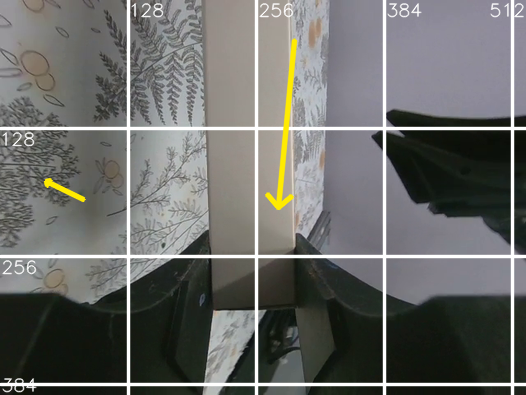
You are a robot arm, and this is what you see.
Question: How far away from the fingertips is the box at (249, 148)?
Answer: Roughly 48 mm.

